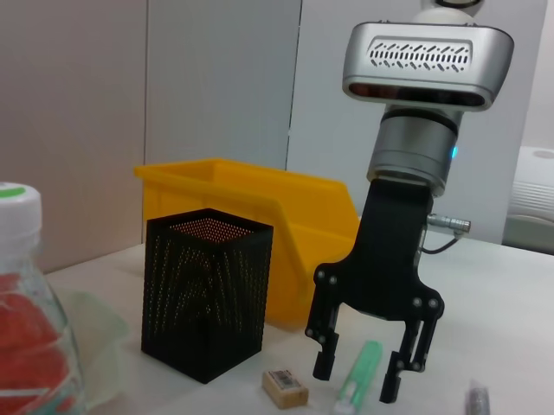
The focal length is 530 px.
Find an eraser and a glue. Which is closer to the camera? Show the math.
Eraser: pixel (286, 386), depth ~ 37.5 cm
Glue: pixel (363, 364), depth ~ 42.2 cm
Comparison: 37.5 < 42.2
Answer: eraser
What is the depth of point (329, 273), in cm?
35.9
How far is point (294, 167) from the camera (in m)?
1.02
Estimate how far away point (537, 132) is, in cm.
265.9
